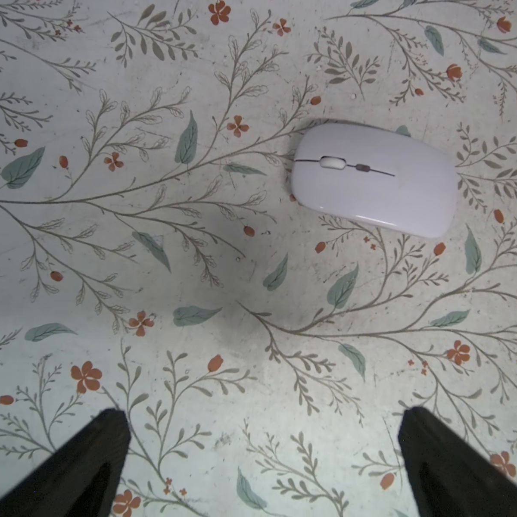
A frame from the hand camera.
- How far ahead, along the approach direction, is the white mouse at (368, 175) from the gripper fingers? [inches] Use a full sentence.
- In the gripper's forward direction, the gap from the tips to the white mouse at (368, 175) measures 4.6 inches.
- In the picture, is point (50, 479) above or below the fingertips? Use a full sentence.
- Point (50, 479) appears below the fingertips in the picture.
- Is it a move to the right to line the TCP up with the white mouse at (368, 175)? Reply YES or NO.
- YES
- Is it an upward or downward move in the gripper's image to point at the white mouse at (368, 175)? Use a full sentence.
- Going by the hand-eye camera, the hand must shift toward the white mouse at (368, 175) up.
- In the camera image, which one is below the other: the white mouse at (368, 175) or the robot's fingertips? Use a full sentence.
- The robot's fingertips appear below the white mouse at (368, 175) in the camera image.
